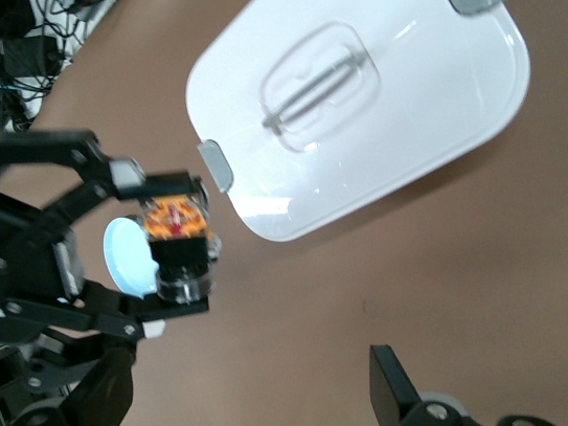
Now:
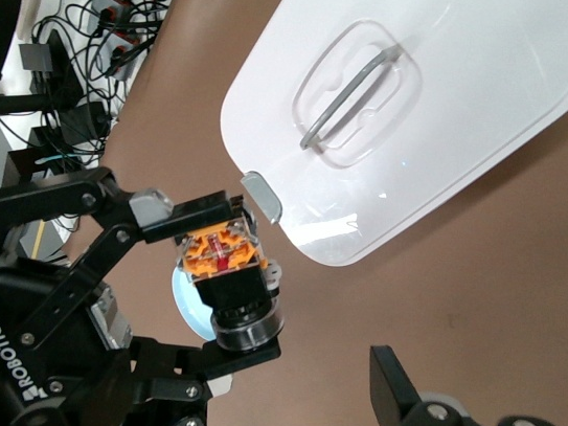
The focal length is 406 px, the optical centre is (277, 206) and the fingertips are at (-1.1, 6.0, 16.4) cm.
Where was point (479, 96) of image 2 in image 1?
[425, 111]
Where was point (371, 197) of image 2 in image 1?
[318, 183]
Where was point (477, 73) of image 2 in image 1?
[426, 91]
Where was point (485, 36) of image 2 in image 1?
[439, 60]
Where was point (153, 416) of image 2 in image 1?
[89, 346]
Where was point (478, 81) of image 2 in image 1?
[426, 98]
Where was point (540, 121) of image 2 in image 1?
[468, 142]
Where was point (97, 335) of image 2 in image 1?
[57, 269]
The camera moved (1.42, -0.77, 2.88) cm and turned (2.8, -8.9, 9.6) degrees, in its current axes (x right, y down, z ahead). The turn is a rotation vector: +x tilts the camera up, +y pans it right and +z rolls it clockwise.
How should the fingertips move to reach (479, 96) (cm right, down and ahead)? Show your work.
In image 1: (425, 111)
Lens distortion: small
Corrected for the turn = (425, 111) rotated by (-2.8, 8.9, -9.6) degrees = (481, 96)
Shift in x = 481 - 479 = 2 px, too small to triangulate
Depth ≈ 29.6 cm
Right of the camera ≈ 14.9 cm
Down from the camera ≈ -8.1 cm
From the fingertips = (right, down, depth) - fingertips = (14.9, -8.1, 29.6) - (-1.1, 6.0, 16.4) = (16.0, -14.1, 13.2) cm
Between the fingers? no
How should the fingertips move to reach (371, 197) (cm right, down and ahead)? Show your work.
In image 1: (318, 183)
Lens distortion: small
Corrected for the turn = (318, 183) rotated by (-2.8, 8.9, -9.6) degrees = (380, 190)
Shift in x = 380 - 371 = 9 px, too small to triangulate
Depth ≈ 37.5 cm
Right of the camera = (x - centre x) * depth / focal length = (371 - 277) * 37.5 / 406 = 8.7 cm
Down from the camera = (y - centre y) * depth / focal length = (197 - 206) * 37.5 / 406 = -0.8 cm
From the fingertips = (right, down, depth) - fingertips = (8.7, -0.8, 37.5) - (-1.1, 6.0, 16.4) = (9.8, -6.8, 21.1) cm
Between the fingers? no
